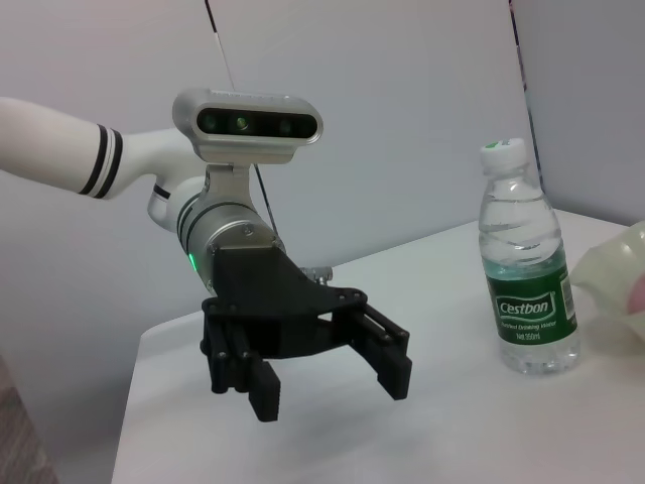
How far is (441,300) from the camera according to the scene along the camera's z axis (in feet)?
2.17

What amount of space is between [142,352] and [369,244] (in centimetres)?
34.9

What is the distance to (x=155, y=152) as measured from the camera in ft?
1.78

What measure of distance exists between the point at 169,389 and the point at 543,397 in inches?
14.40

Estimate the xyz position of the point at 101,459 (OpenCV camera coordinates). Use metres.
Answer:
(-0.329, 0.312, 0.889)

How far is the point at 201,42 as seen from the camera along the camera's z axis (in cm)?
77.3

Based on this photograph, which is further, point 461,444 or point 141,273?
point 141,273

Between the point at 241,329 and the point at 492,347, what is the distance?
291 mm

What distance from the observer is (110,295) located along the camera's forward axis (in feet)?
2.73

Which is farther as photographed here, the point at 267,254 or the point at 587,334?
the point at 587,334

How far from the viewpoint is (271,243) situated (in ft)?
1.33

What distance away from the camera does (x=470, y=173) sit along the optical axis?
2.938ft

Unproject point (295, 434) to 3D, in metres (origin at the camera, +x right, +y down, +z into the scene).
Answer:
(-0.026, 0.150, 0.482)

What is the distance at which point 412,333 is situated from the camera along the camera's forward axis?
1.976 ft

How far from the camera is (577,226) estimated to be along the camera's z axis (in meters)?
0.77

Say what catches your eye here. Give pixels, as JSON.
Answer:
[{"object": "water bottle", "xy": [525, 262]}]

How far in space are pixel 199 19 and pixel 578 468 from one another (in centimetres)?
65.3

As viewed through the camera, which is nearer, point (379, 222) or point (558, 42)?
point (558, 42)
